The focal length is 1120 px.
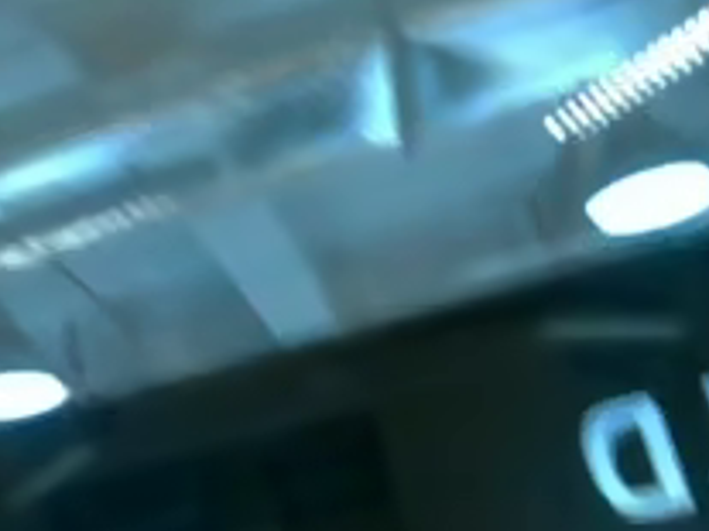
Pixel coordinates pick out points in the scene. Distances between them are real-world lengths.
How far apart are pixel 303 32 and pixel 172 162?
13.39 inches

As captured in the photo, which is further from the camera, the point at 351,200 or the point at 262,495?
the point at 351,200

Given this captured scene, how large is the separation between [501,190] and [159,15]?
752mm

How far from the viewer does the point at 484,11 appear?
151.7 centimetres

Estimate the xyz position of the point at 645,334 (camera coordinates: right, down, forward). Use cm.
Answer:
(22.3, 5.5, 92.7)

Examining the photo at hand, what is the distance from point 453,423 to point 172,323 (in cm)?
99.3

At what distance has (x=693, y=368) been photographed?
0.914 metres

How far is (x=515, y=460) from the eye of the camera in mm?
915

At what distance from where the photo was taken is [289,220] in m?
1.848

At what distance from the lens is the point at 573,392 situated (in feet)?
3.029

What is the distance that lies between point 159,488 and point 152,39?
1.981ft

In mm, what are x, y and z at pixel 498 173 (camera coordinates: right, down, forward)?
(218, -145, 1846)

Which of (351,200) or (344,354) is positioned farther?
(351,200)

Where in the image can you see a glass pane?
(207, 388)

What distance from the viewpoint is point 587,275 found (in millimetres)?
949

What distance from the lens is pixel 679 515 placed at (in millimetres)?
884

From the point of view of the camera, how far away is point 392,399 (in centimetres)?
95.0
